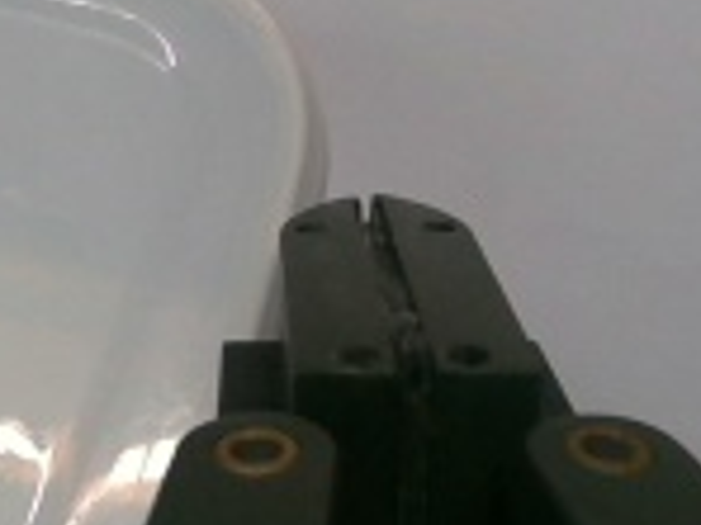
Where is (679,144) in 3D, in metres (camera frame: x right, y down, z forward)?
(0.058, -0.021, 0.188)

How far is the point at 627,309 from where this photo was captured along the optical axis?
0.172m

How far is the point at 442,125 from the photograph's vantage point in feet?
0.621

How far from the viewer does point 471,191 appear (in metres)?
0.183

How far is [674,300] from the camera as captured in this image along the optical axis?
174 millimetres

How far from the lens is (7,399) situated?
0.161m

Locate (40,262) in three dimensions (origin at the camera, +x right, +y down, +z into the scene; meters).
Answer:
(-0.053, 0.000, 0.171)

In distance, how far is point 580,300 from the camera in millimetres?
173

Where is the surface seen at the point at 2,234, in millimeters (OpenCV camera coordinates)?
(-60, -5, 173)

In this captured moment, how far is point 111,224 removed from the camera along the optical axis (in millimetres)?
174

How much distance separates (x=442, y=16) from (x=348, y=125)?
3.2 centimetres

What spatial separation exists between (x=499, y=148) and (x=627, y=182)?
0.90 inches

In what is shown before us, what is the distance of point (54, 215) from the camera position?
174 millimetres

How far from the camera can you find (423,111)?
191 millimetres
